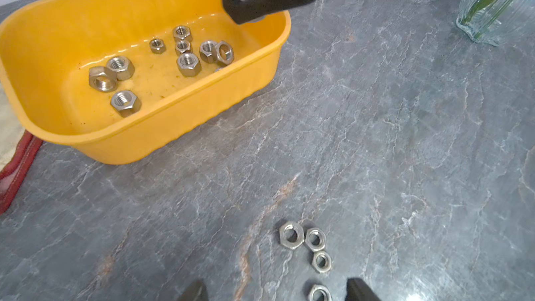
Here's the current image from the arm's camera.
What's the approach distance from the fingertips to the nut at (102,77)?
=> 18.8 centimetres
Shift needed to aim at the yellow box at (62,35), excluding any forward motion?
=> Left 21.7 centimetres and up 9.4 centimetres
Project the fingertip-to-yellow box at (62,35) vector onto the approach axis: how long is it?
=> 19.7 centimetres
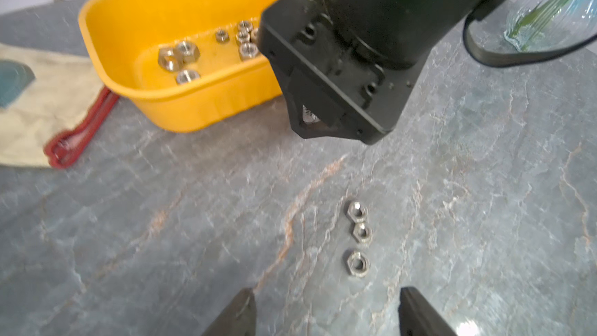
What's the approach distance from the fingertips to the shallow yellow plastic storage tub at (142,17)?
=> 24.7 centimetres
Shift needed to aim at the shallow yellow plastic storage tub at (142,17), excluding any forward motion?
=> Left 20.9 centimetres and up 11.3 centimetres
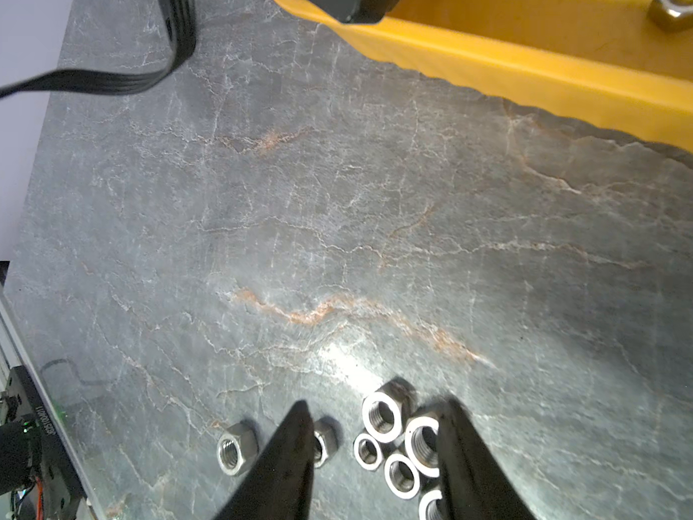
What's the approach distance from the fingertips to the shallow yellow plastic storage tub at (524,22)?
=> 10.9 centimetres
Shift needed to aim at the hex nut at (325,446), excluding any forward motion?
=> Left 2.6 centimetres and down 8.7 centimetres
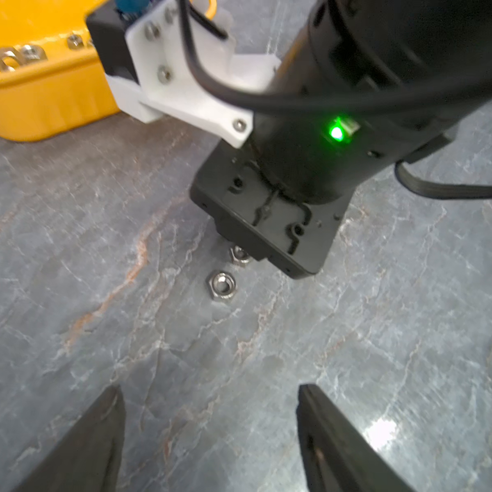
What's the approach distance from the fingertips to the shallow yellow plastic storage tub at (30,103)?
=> 17.4 centimetres
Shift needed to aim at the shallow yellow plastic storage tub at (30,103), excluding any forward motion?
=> Left 13.7 centimetres and up 8.1 centimetres
